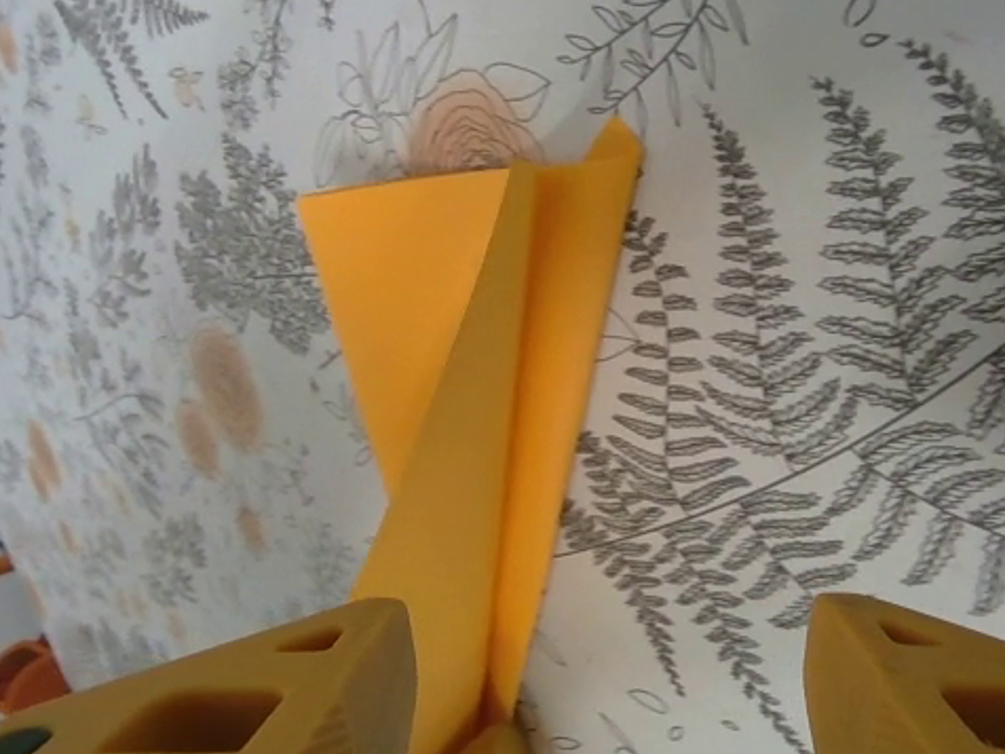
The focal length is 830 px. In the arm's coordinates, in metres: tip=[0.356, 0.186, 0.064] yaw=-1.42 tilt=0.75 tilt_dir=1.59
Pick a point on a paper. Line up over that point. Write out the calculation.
Paper: at (427, 349)
Spot straight below the gripper: (824, 473)
Error right in the image ≈ -0.088 m
Error up in the image ≈ -0.001 m
Image right, in the arm's axes = (cos(yaw), sin(yaw)) = (cos(-1.42), sin(-1.42)) = (0.150, -0.989)
Image up, in the arm's axes = (-sin(yaw), cos(yaw)) = (0.989, 0.150)
Move = error right × image right + error up × image up = -0.088 × (0.150, -0.989) + (-0.001) × (0.989, 0.150) = (-0.014, 0.087) m
Target = tip + move = (0.356, 0.186) + (-0.014, 0.087) = (0.342, 0.273) m
Distance to move = √((-0.014)² + 0.087²) = 0.088 m
Already lined up (within 0.02 m)? 0.088 ≥ 0.02, so no
